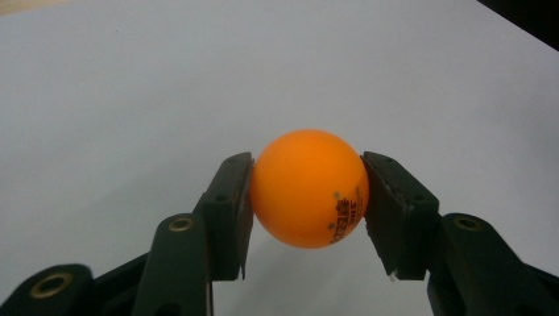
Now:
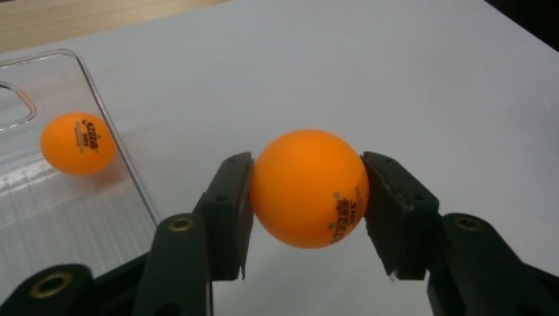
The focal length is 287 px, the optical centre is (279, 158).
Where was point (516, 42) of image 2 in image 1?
[482, 26]
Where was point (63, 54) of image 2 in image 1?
out of view
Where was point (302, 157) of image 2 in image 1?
moved
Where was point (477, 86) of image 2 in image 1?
[442, 80]
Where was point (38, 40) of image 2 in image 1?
out of view
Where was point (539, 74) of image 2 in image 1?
[511, 61]
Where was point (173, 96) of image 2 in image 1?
[13, 130]
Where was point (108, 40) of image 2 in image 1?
out of view
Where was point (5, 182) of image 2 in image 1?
out of view
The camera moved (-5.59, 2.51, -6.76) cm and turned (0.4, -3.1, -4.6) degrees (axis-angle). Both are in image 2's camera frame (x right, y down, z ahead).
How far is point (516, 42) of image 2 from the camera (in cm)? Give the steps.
Same point in image 1: (482, 26)
Lens distortion: small
With the camera's turn undone = (482, 26) rotated by (-0.4, 3.1, 4.6) degrees = (516, 41)
Disparity in y = 41 − 42 = -1 px, too small to triangulate
Depth by eye ≈ 39.5 cm
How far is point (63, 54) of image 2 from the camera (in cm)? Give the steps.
Same point in image 1: out of view, so can't triangulate
Depth by eye ≈ 24.4 cm
